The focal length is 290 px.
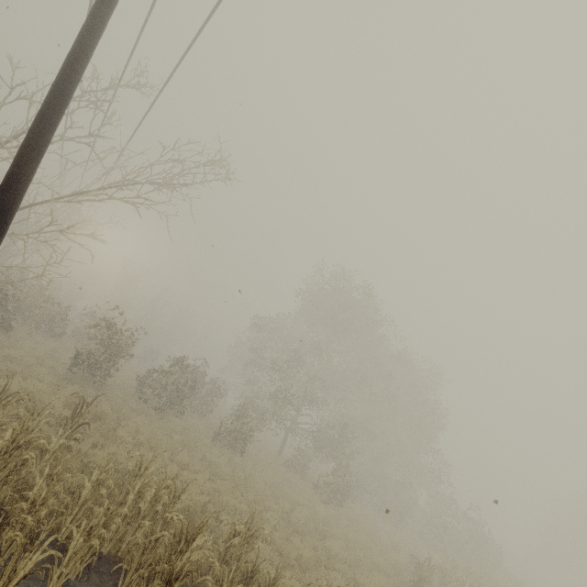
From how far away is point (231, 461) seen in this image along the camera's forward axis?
16562 millimetres

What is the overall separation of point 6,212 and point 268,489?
1633 cm

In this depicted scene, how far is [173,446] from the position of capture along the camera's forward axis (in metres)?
13.1

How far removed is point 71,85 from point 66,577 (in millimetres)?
7678

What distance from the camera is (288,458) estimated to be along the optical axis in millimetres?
22922

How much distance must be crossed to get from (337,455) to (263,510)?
1109 centimetres

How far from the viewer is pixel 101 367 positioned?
1580 cm

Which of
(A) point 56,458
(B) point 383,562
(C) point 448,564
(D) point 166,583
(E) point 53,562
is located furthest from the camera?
(C) point 448,564

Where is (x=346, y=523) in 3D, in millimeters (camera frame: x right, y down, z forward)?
(2920, 12721, 16250)

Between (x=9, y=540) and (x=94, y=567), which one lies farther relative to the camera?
(x=94, y=567)

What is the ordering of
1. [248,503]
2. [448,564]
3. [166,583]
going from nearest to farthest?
1. [166,583]
2. [248,503]
3. [448,564]

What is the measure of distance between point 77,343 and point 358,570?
24916 millimetres

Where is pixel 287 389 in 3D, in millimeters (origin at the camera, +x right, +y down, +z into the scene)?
(-495, 7960, 24375)

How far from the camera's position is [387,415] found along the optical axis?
27062mm

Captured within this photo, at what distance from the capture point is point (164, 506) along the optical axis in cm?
704

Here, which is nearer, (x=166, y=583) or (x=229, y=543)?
(x=166, y=583)

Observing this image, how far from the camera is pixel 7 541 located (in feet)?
16.1

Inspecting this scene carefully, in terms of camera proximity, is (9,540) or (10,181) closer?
(10,181)

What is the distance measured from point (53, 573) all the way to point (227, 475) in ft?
31.4

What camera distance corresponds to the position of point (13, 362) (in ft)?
42.2

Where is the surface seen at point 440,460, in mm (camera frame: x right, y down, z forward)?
(12406, 14106, 24734)
